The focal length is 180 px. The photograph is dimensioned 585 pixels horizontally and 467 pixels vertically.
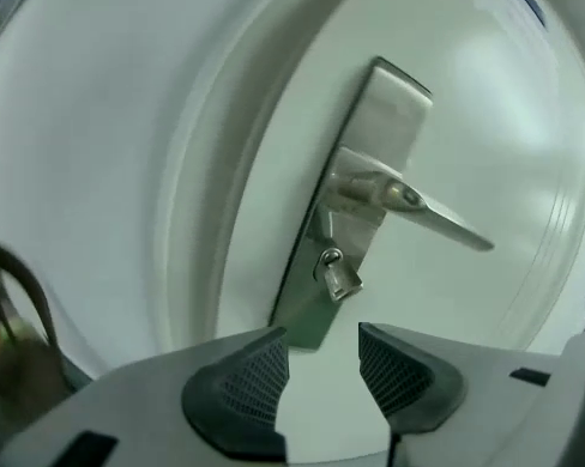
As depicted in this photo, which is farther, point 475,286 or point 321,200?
point 475,286

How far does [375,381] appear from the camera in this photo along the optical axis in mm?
67

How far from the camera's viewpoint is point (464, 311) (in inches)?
8.02

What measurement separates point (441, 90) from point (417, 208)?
0.162m

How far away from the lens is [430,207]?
93 millimetres

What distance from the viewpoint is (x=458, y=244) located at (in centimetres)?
17.2

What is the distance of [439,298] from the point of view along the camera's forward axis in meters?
0.194

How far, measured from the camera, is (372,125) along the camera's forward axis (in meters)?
0.133

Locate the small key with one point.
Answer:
(339, 277)

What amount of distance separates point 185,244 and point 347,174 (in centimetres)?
20.1

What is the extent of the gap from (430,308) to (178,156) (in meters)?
0.382

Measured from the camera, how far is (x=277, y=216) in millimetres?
161

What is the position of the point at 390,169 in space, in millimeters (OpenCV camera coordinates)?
(86, -59, 143)

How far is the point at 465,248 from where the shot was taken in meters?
0.173

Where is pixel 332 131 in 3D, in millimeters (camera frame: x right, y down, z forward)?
(32, -88, 140)

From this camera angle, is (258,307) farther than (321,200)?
Yes

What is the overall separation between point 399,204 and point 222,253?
188mm

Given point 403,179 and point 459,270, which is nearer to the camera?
point 403,179
